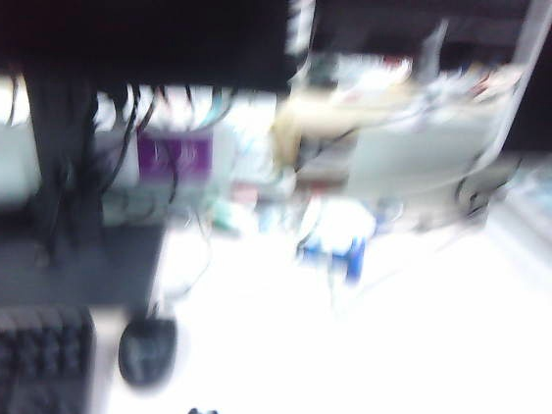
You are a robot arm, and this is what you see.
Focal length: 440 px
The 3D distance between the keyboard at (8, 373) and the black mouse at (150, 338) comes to 0.135 m.
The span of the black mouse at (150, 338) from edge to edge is 0.057 m.
